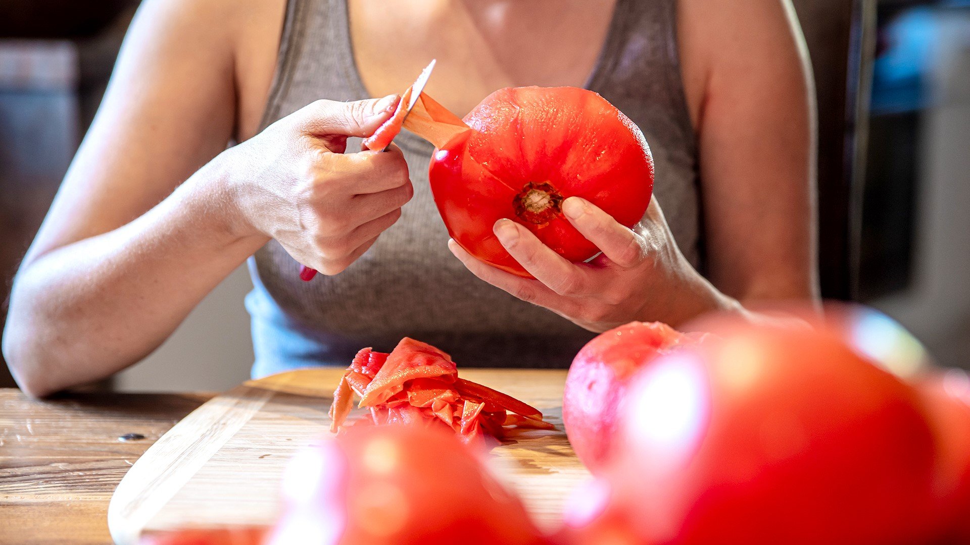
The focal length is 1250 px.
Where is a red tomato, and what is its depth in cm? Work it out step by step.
Location: (540, 169)
Endpoints: (436, 194), (645, 144)
Size in the image = sqrt((645 - 436)**2 + (194 - 144)**2) = 215 px
Actual size ~ 13.4 cm
Depth = focal length * actual size / size in the image = 1250 * 13.4 / 215 = 77.9 cm
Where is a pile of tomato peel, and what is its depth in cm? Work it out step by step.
Location: (427, 396)
Endpoints: (341, 378), (551, 425)
Size in the image = sqrt((551 - 341)**2 + (425 - 378)**2) = 215 px
Actual size ~ 14.0 cm
Depth = focal length * actual size / size in the image = 1250 * 14.0 / 215 = 81.4 cm
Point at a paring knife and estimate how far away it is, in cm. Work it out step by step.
Location: (408, 108)
Endpoints: (303, 280), (436, 59)
Size in the image = sqrt((436 - 303)**2 + (280 - 59)**2) = 258 px
Actual size ~ 15.0 cm
Depth = focal length * actual size / size in the image = 1250 * 15.0 / 258 = 72.7 cm
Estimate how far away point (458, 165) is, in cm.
77.4
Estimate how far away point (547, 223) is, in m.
0.792
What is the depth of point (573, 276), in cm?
81.6
